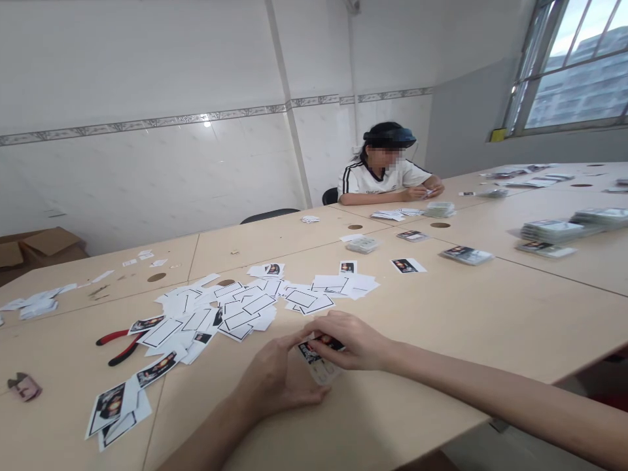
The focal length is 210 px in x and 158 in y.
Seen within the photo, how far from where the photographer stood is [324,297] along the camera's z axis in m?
0.431

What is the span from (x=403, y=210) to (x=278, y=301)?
73.4cm

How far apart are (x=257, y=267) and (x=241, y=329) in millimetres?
244

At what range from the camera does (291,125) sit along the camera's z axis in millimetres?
1825

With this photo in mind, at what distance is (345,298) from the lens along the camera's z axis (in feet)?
1.407

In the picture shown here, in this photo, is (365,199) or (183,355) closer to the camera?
(183,355)

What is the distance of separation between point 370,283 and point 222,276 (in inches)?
15.41

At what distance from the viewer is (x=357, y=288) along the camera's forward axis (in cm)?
45.3

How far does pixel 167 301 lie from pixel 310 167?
1994 mm

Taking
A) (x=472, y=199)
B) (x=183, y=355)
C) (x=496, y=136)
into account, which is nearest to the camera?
(x=183, y=355)

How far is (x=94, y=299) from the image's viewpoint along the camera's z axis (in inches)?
19.96

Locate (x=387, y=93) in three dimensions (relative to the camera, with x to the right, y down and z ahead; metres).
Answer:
(0.674, -1.768, 2.044)

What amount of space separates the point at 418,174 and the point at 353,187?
434 millimetres

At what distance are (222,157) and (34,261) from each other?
186.6 centimetres

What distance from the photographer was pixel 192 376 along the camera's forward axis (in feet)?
0.944

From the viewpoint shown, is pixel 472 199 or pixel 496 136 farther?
pixel 496 136

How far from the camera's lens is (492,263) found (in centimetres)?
51.2

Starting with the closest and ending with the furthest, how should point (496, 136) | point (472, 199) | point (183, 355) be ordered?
1. point (183, 355)
2. point (472, 199)
3. point (496, 136)

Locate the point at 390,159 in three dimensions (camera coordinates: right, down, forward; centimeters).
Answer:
(38.2, -51.6, 111.8)

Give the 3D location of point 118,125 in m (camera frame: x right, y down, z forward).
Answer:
(-1.454, -1.088, 1.348)

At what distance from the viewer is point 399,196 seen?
1.064 m

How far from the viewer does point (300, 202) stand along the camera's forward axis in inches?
89.17

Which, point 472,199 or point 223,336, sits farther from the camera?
point 472,199
